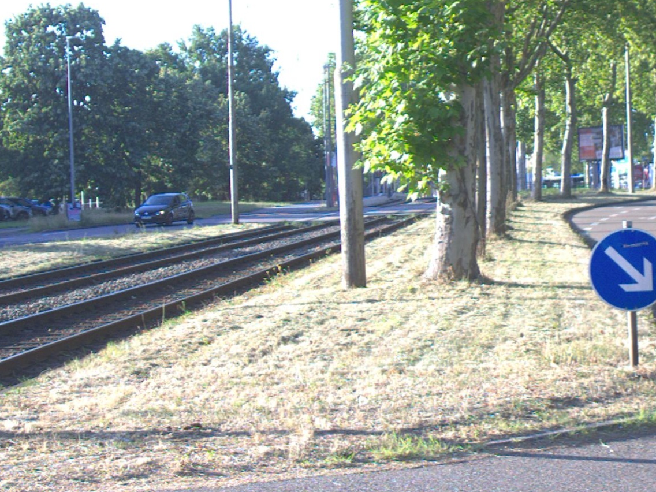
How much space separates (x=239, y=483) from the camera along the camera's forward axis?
1023cm

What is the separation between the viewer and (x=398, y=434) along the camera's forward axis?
37.1 ft

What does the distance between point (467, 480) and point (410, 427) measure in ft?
4.38

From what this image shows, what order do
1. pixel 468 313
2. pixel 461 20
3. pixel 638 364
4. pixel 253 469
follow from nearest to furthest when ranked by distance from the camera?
pixel 253 469 < pixel 638 364 < pixel 468 313 < pixel 461 20

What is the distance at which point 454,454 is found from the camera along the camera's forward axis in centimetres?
1095

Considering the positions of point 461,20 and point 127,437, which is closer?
point 127,437

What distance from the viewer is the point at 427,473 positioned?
10497 millimetres

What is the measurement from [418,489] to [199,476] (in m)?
1.21

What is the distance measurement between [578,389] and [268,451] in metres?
3.05

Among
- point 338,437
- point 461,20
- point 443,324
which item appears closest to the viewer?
point 338,437

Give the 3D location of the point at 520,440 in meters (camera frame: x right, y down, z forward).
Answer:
(1.10, 1.10, 11.30)

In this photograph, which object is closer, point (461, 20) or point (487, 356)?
point (487, 356)

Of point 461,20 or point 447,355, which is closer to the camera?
point 447,355

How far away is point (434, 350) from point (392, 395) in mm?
3775

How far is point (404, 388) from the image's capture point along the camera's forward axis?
13.8 metres

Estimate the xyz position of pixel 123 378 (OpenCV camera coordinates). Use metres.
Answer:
(-1.64, 1.06, 15.88)

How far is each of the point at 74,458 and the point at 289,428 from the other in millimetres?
1374

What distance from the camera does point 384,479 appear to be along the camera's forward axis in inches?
403

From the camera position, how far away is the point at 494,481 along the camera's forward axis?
33.2 feet

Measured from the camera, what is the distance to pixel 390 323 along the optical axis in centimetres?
1992

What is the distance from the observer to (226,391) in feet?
47.6

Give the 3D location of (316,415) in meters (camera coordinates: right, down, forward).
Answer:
(-0.07, 1.04, 12.25)

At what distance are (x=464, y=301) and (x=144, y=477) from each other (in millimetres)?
12571
